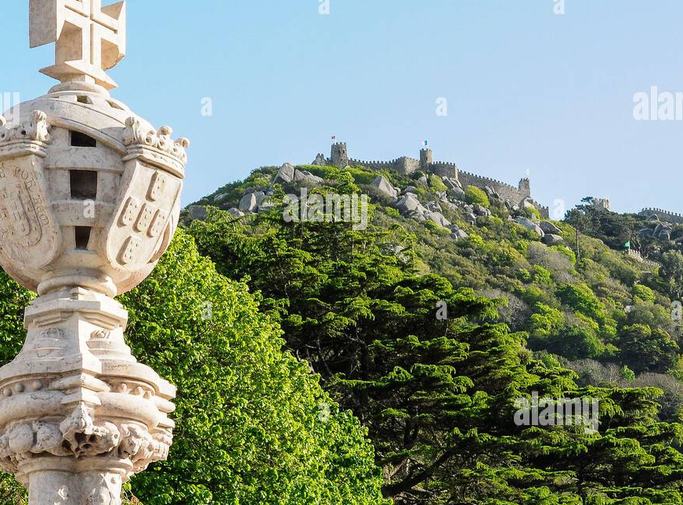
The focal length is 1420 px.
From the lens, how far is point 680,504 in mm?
34817

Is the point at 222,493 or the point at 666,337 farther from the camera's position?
the point at 666,337

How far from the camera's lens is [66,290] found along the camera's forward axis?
758 cm

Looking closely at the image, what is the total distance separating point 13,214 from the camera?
7546 mm

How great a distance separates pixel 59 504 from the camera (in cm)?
715

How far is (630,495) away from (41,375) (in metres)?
29.7

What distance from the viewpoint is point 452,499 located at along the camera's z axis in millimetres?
33624

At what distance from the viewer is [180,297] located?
23.7 m

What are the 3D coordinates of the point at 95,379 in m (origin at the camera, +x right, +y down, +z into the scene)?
(-1.25, 0.65, 7.22)

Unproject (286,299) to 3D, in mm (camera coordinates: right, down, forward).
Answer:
(-1369, 1165, 35211)

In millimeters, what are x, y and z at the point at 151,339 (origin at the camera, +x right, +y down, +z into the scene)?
(-3045, 1394, 22755)

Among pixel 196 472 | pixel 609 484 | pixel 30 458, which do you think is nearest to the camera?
pixel 30 458

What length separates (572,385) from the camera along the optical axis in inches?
1545

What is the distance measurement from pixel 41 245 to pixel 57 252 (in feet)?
0.32

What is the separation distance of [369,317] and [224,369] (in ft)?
46.1

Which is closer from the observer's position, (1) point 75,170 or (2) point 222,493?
(1) point 75,170

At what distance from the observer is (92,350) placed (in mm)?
7371

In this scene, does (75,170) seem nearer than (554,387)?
Yes

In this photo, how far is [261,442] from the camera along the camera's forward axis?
907 inches

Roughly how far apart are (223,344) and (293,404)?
5.69 ft

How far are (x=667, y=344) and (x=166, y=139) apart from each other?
2749 inches

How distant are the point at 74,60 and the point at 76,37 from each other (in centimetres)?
15

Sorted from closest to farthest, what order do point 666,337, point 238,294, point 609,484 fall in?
point 238,294 → point 609,484 → point 666,337
